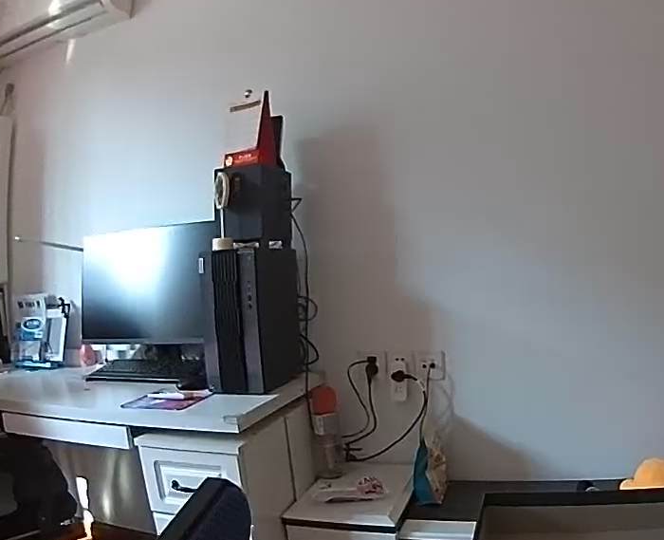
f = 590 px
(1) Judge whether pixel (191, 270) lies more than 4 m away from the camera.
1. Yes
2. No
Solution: 2. No
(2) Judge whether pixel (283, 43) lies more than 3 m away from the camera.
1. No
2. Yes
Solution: 1. No
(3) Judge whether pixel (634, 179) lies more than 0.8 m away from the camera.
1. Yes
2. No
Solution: 1. Yes
